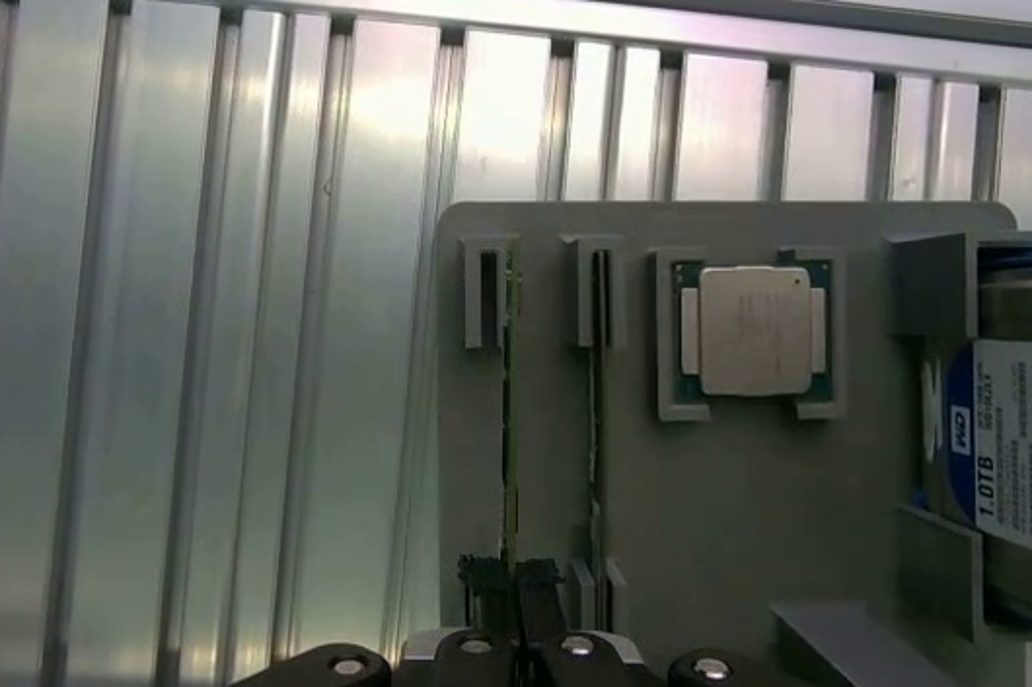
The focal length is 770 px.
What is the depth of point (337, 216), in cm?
27.0
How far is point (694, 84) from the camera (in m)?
0.28
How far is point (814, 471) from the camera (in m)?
0.27
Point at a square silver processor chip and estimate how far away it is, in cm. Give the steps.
Pixel: (756, 308)
Edges: (755, 268), (758, 396)
Apparent size = √((758 − 755)² + (396 − 268)²) = 128 px
Physical size ≈ 4.3 cm
Depth = focal length × physical size / apparent size = 770 × 4.3 / 128 = 25.9 cm
